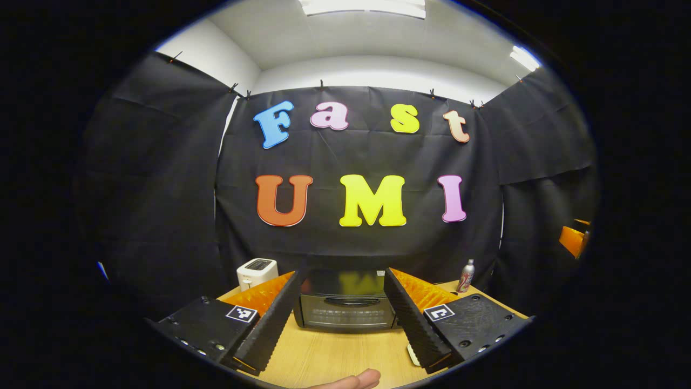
sensor-to-white toaster at pixel 256,271 distance - 21.7 inches
the point at 459,127 distance to camera - 36.1 inches
closest to lens, the point at 443,309 or the point at 311,134 - The point at 443,309
depth to the point at 425,280 - 32.5 inches
distance between the point at 276,222 and the point at 229,93 - 43.1 inches
